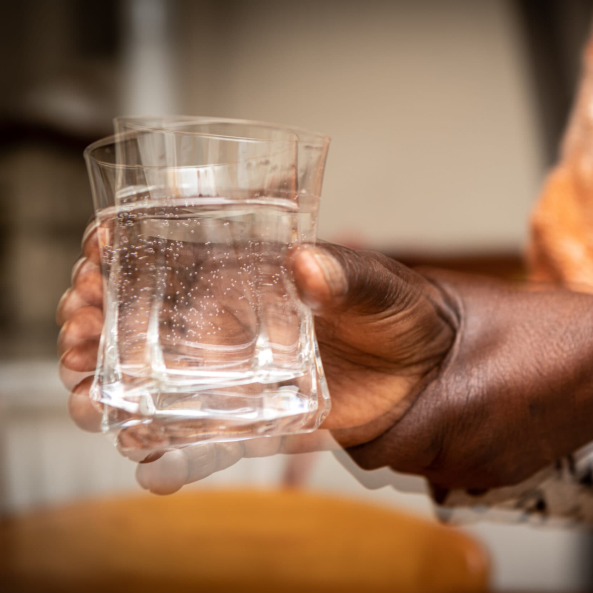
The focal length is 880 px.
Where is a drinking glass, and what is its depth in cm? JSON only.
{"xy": [206, 279], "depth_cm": 27.1}
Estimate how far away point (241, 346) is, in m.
0.27
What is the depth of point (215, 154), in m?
0.27
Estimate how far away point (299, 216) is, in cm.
28.0
